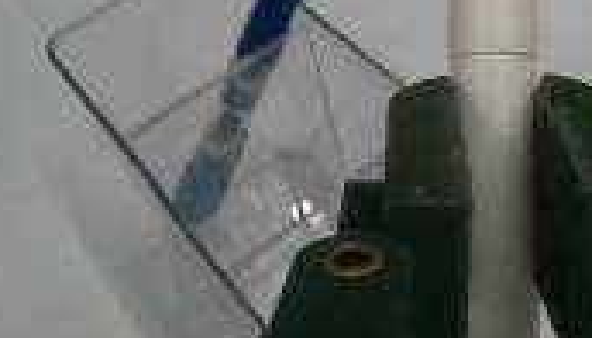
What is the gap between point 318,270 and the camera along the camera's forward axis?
0.070 meters

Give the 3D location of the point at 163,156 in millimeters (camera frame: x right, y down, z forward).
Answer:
(-33, -4, 200)

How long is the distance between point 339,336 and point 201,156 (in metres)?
0.147

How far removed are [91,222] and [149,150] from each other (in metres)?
0.119

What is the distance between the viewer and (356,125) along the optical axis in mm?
210

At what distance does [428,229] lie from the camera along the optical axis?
7.4 centimetres

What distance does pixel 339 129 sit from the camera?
218 mm

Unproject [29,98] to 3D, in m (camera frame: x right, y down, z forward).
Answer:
(-0.116, -0.033, 0.357)

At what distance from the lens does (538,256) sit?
91 mm

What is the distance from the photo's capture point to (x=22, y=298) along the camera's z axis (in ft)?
0.968

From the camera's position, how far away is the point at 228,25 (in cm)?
24.4

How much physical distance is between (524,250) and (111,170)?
0.826 ft

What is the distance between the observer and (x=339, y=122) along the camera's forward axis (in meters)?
0.217

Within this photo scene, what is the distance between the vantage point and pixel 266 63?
7.92 inches

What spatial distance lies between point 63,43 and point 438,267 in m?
0.168

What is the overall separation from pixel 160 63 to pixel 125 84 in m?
0.012

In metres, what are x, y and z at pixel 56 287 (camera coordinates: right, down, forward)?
(-0.084, 0.042, 0.294)
